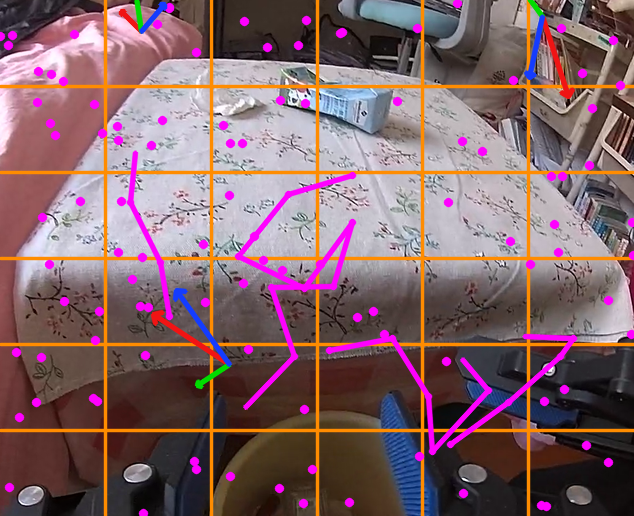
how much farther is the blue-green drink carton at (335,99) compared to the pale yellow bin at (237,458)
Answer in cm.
9.0
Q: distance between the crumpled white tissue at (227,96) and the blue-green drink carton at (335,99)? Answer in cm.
12.1
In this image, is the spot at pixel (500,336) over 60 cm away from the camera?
no
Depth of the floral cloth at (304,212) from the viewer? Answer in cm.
26.0
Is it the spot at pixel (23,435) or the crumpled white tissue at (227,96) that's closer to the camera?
spot at pixel (23,435)
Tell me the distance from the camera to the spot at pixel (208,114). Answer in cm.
38.1
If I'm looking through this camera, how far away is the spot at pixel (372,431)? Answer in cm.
33.1
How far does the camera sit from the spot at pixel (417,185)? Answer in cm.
32.2
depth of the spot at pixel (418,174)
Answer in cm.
33.9
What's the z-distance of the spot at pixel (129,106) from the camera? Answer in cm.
37.5
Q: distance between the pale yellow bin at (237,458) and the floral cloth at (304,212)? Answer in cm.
21.0
